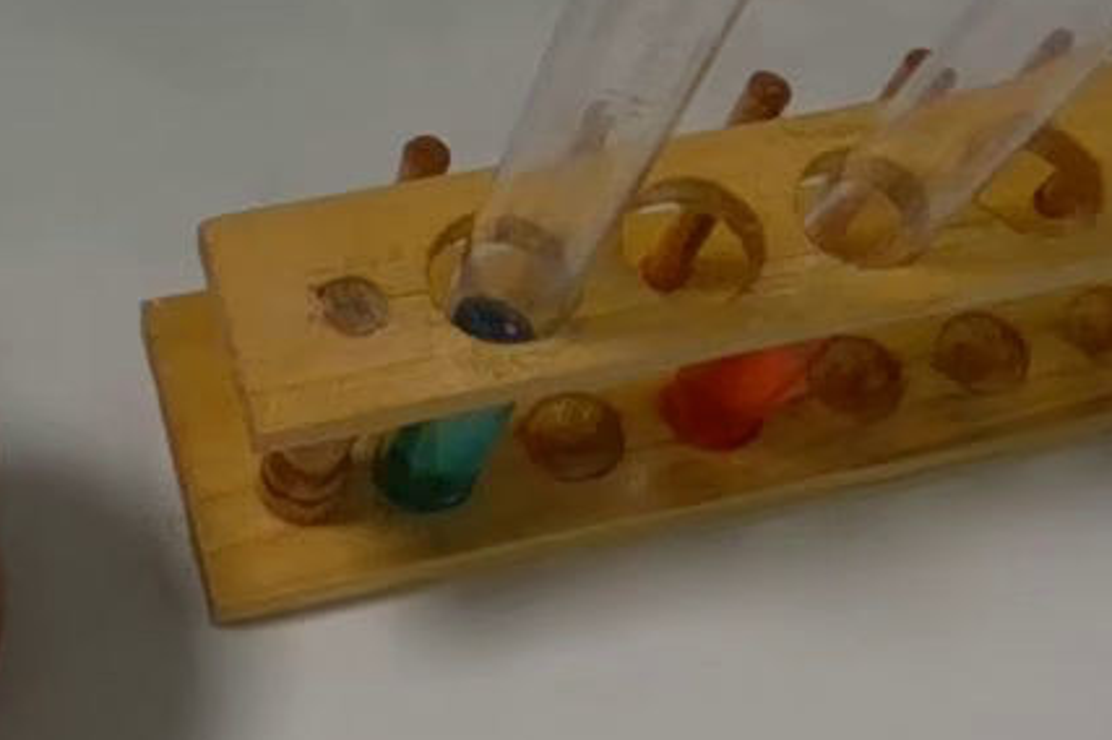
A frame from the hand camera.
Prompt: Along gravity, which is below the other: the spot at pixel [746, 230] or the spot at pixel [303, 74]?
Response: The spot at pixel [303, 74] is lower.

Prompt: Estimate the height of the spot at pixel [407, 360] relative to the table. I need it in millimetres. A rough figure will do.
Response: It's 89 mm up.

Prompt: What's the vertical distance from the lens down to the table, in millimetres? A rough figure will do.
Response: The camera is at 299 mm.

